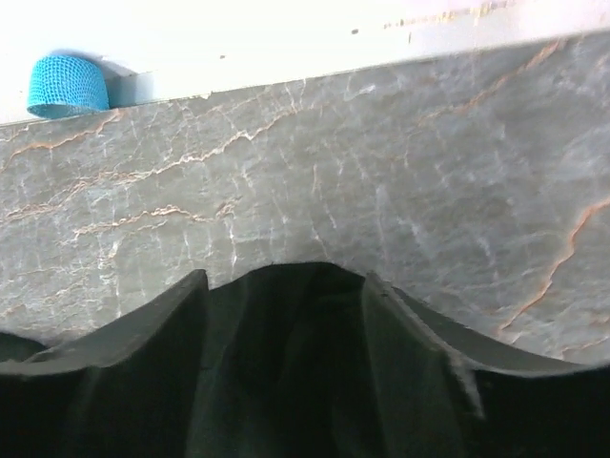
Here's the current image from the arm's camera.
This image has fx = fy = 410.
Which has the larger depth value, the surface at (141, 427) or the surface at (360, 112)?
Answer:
The surface at (360, 112).
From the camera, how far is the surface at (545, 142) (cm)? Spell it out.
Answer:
Sixteen centimetres.
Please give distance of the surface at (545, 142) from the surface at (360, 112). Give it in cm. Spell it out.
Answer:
Eight centimetres.
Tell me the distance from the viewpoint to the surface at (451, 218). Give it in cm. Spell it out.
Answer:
Seventeen centimetres.
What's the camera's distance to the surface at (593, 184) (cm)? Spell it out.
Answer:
Fifteen centimetres.
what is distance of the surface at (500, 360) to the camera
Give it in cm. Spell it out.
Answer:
Seven centimetres.
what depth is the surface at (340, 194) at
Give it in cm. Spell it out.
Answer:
Nineteen centimetres.
